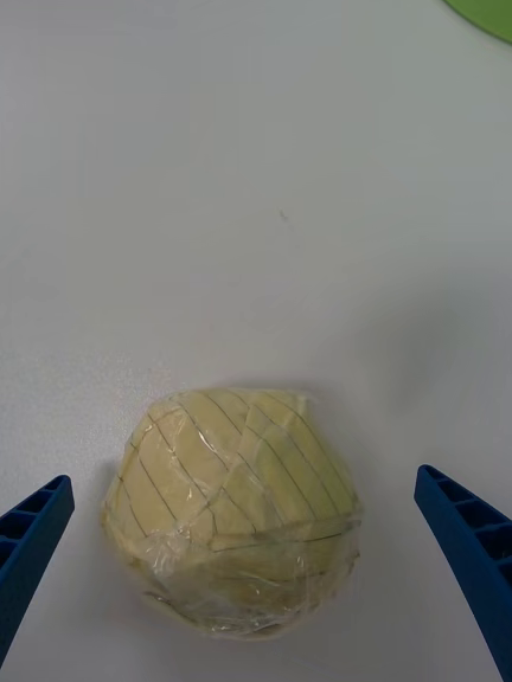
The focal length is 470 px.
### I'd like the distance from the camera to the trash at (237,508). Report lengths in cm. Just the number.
9.9

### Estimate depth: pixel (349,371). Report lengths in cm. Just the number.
16.9

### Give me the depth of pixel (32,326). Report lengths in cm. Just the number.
16.7

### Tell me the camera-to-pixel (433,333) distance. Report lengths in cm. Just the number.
17.3

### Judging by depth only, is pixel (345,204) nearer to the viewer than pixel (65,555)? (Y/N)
N.

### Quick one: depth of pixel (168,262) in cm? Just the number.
17.3

